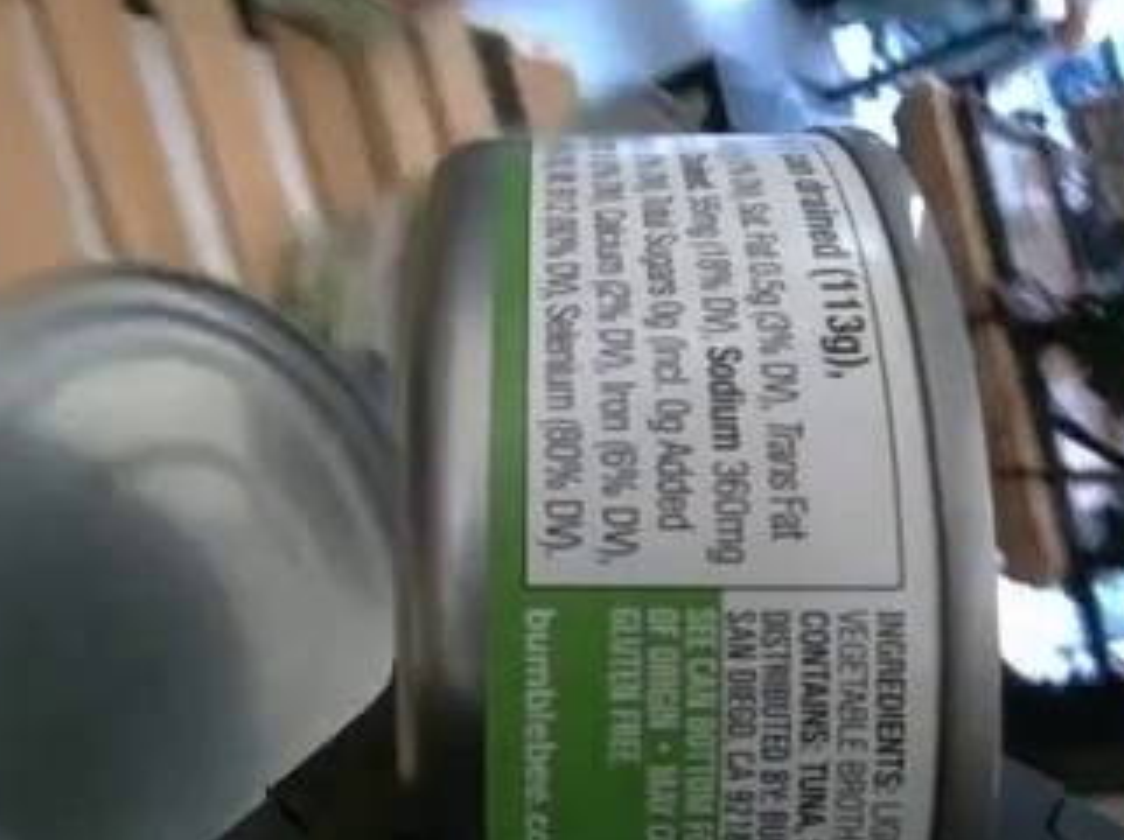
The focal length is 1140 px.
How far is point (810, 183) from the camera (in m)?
0.08
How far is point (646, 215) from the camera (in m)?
0.08
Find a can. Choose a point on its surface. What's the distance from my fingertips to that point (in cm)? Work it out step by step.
Where the fingertips would meet: pixel (619, 713), depth ≈ 11.0 cm
Can: pixel (702, 677), depth ≈ 6.5 cm
Ahead = object depth − fingertip depth = 6.5 − 11.0 = -4.5 cm
Right of the fingertips ≈ 0.1 cm
Down from the fingertips ≈ -1.0 cm
Distance = √(ahead² + right² + down²) = √((-4.5)² + 0.1² + (-1.0)²) = 4.6 cm
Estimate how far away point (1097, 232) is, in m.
2.07
